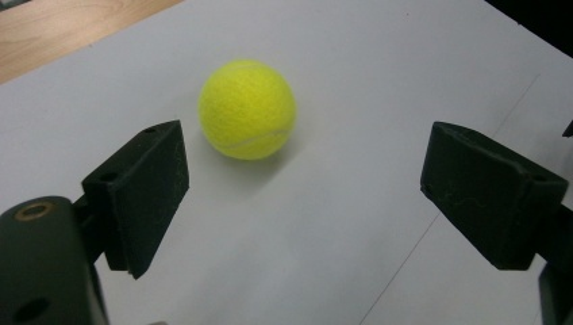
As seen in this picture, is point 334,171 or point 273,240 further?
point 334,171

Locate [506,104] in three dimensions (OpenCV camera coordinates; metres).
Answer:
(0.221, -0.058, 0.293)

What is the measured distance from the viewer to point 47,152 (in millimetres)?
202

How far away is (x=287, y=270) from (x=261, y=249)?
2.2 centimetres

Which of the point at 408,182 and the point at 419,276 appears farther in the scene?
the point at 408,182

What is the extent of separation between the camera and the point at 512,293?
21.4 centimetres

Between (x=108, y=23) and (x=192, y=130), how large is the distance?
0.16 metres

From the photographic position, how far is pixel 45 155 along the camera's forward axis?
0.20 meters

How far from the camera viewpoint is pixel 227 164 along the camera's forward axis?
0.22 m

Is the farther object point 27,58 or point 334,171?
point 27,58

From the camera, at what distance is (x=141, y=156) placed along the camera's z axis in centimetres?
7.5

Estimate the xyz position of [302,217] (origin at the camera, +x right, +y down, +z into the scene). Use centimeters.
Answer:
(1.1, 3.9, 21.1)

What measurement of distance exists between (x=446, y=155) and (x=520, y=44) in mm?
356

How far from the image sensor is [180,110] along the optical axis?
23.2cm

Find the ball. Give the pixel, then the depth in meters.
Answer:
(247, 109), 0.172 meters

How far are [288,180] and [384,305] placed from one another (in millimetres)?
107

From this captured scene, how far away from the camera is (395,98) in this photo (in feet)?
0.90

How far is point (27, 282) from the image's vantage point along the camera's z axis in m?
0.05
